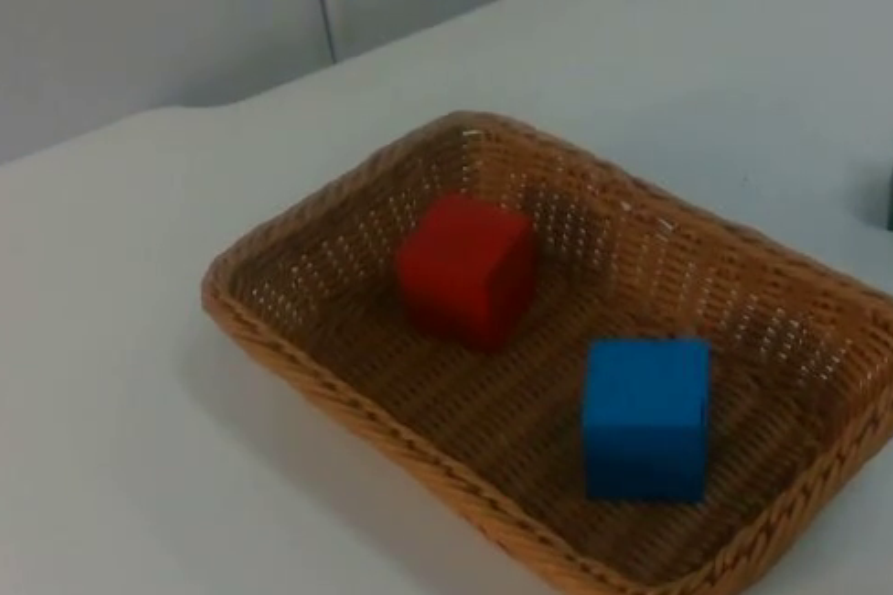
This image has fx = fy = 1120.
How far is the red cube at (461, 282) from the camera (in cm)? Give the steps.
Real size ≈ 6.8 cm
Edge pixels: (444, 337), (488, 203)
Size in the image = √((488 − 444)² + (337 − 203)²) = 141 px
Distance from the camera = focal length × real size ÷ size in the image = 1120 × 6.8 ÷ 141 = 54.0 cm
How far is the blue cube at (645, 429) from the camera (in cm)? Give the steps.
Real size ≈ 6.7 cm
Edge pixels: (645, 341), (645, 498)
Size in the image = 498 − 341 = 157 px
Distance from the camera = focal length × real size ÷ size in the image = 1120 × 6.7 ÷ 157 = 47.8 cm
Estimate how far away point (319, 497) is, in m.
0.52
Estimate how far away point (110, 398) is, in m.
0.57
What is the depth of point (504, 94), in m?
0.72
